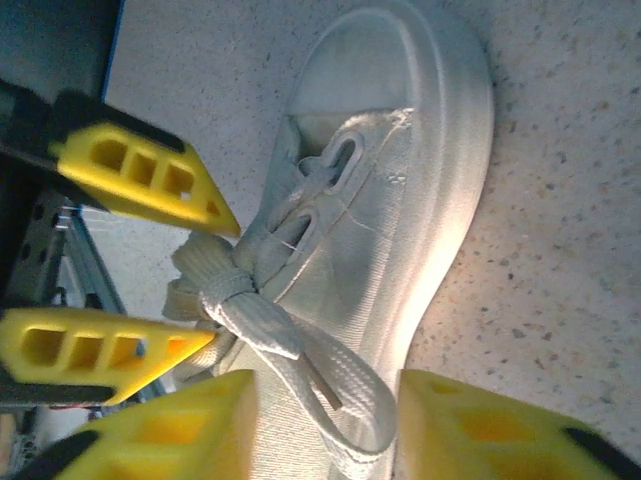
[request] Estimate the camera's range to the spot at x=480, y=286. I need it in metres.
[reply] 0.155 metres
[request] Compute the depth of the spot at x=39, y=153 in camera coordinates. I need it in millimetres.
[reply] 116 millimetres
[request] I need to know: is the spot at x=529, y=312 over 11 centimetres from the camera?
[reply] yes
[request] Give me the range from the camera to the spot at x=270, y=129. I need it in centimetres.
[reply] 26.3 centimetres
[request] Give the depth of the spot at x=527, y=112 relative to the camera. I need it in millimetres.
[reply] 146 millimetres
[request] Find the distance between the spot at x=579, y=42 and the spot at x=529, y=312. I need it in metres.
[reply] 0.097 metres
